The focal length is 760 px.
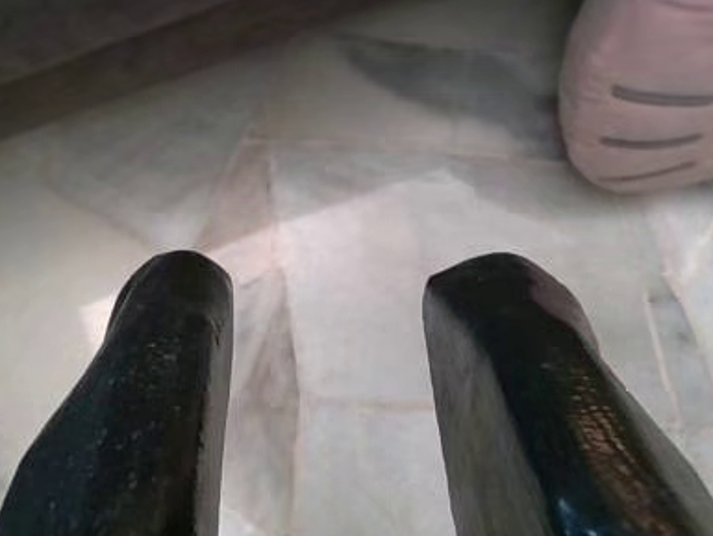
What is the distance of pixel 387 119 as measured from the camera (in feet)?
2.38

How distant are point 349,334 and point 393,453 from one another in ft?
0.35

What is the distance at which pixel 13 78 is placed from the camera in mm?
430

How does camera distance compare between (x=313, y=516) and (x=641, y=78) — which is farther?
(x=313, y=516)

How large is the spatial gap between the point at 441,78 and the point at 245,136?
0.20 metres

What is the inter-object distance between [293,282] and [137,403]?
0.62 meters

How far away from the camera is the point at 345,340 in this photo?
677mm

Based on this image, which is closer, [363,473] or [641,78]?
[641,78]

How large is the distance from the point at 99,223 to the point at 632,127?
465 millimetres

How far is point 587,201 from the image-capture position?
719mm

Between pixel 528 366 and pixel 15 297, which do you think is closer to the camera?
pixel 528 366

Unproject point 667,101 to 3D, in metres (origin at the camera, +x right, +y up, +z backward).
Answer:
(0.220, 0.119, -0.556)

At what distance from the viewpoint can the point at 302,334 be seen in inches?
26.58

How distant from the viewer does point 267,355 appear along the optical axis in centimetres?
66.8

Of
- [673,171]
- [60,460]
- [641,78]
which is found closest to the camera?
[60,460]

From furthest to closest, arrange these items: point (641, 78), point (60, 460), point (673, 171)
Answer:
point (673, 171), point (641, 78), point (60, 460)

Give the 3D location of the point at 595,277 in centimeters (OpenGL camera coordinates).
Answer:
(21.3, -0.7, -70.4)

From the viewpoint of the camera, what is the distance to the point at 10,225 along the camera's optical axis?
689 mm

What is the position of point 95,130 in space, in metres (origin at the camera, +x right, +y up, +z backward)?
(-0.255, 0.134, -0.708)

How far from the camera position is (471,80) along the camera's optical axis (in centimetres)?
74.3

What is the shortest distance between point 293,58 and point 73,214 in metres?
0.26

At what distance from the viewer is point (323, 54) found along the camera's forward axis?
0.74 m

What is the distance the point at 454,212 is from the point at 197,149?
0.25 m
